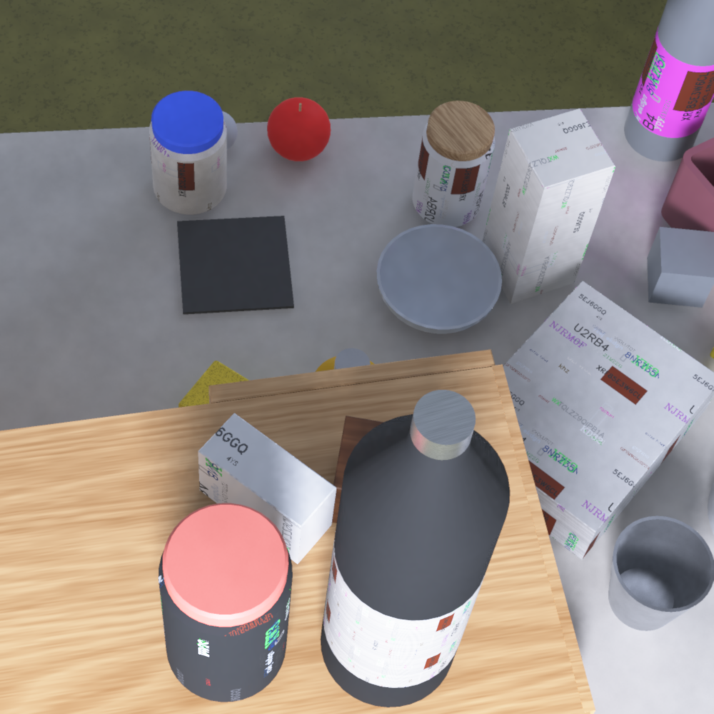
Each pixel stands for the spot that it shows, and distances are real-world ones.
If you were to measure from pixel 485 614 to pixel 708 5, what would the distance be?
693 millimetres

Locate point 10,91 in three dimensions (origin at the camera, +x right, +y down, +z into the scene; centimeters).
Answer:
(-53.3, -40.7, 236.0)

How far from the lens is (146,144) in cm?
157.6

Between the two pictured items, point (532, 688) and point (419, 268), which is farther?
point (419, 268)

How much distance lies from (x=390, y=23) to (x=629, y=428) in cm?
127.5

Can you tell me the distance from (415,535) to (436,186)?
767mm

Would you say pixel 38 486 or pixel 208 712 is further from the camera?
pixel 38 486

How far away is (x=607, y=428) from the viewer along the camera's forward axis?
1.375 m

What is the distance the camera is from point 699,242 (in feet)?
4.908

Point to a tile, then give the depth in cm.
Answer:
[234, 265], 150.4 cm

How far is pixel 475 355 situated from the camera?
111.7 centimetres

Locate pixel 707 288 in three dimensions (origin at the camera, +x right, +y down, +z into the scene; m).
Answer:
(0.341, -0.066, 1.493)

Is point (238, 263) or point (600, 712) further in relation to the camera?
point (238, 263)

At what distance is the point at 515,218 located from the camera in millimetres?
1427

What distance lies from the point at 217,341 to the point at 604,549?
0.410 metres

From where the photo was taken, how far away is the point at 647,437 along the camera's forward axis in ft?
4.505

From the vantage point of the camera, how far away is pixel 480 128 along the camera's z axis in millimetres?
1459

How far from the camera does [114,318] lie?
4.819 ft
